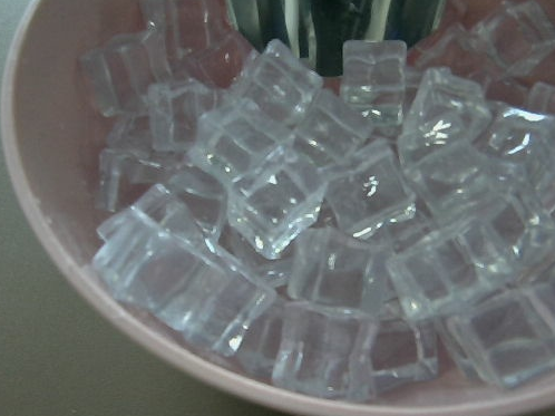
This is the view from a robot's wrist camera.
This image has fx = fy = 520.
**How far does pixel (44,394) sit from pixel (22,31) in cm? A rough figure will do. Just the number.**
13

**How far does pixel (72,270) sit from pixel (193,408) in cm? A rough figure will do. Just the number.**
11

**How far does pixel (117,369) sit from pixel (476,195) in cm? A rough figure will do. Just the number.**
14

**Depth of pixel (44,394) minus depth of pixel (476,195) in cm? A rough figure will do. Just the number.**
4

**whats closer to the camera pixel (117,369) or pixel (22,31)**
pixel (22,31)

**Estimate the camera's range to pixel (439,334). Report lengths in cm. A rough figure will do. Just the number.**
15

